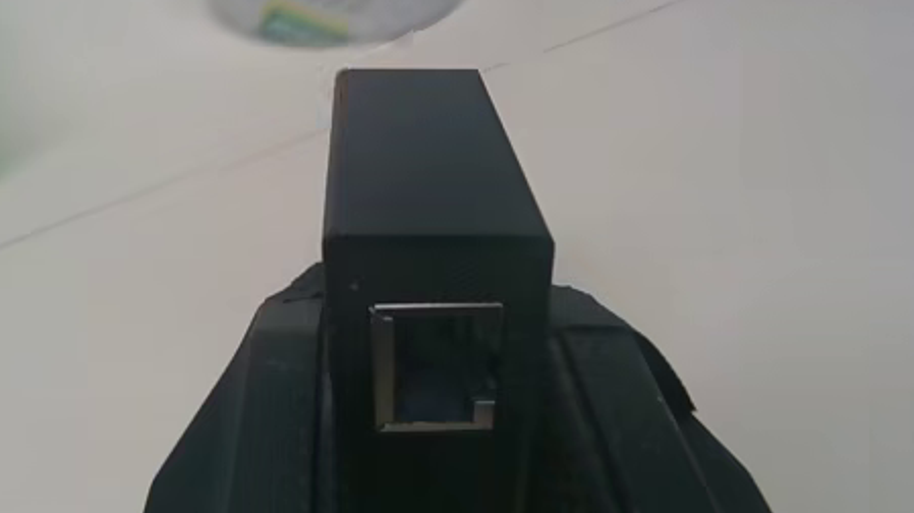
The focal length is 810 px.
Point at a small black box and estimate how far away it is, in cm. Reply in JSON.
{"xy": [434, 328], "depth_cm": 7.0}
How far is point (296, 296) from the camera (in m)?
0.088
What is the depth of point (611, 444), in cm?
6.3
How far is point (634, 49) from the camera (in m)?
0.246
